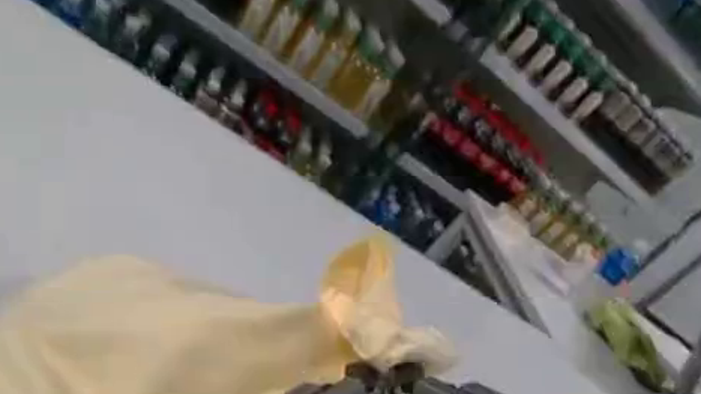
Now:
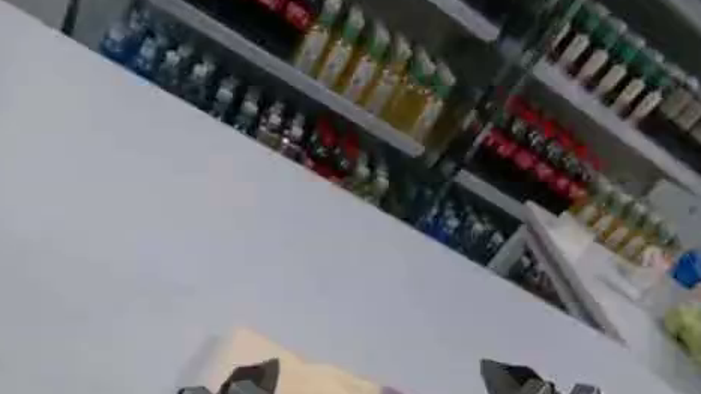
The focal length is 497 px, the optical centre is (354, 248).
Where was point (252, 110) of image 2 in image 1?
[191, 72]
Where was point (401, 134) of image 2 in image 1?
[348, 113]
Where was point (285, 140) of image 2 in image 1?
[224, 107]
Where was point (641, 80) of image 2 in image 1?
[585, 79]
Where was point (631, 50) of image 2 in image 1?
[577, 48]
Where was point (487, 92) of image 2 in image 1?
[434, 76]
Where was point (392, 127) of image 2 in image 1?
[338, 104]
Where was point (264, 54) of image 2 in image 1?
[205, 12]
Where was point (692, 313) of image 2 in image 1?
[616, 310]
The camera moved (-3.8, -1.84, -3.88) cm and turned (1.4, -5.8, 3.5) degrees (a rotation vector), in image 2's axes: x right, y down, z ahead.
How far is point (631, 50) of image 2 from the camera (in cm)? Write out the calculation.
In image 1: (577, 48)
Lens distortion: small
Corrected for the turn = (577, 48) rotated by (-1.4, 5.8, -3.5) degrees = (625, 37)
Disparity in y = 37 - 50 = -13 px
Pixels from centre = 37 - 248 = -211 px
Depth = (focal length × move down - pixels from centre × move ahead) / disparity = (497 × (-1.84) - (-211) × (-3.88)) / (-13) = (-914.48 - 818.68) / (-13) = -1733.16 / (-13) = 133.3 cm
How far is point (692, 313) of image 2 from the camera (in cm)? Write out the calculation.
In image 1: (616, 310)
Lens distortion: small
Corrected for the turn = (616, 310) rotated by (-1.4, 5.8, -3.5) degrees = (689, 308)
Disparity in y = 308 - 313 = -5 px, too small to triangulate
Depth ≈ 107.9 cm
